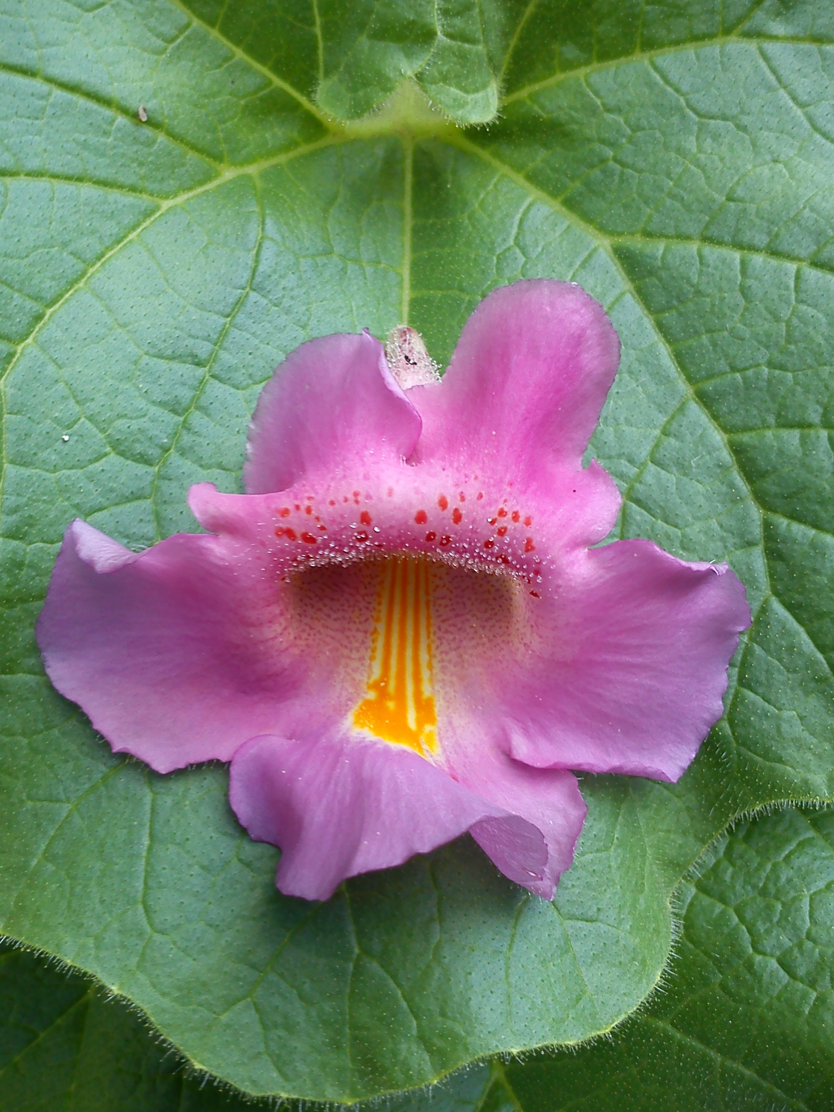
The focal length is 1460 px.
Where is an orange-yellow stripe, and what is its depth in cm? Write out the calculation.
Location: (400, 660)
Endpoints: (398, 743), (405, 556)
Apparent span = sqrt((405 - 398)^2 + (743 - 556)^2) = 187 px
True span: about 1.5 cm
Distance = focal length * true span / apparent span = 1460 * 1.5 / 187 = 11.7 cm
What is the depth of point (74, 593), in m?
0.105
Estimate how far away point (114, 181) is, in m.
0.113
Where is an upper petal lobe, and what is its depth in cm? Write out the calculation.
Location: (521, 382)
Endpoints: (455, 460), (593, 300)
Apparent span = sqrt((593 - 455)^2 + (460 - 300)^2) = 211 px
True span: about 1.5 cm
Distance = focal length * true span / apparent span = 1460 * 1.5 / 211 = 10.4 cm
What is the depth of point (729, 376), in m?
0.116
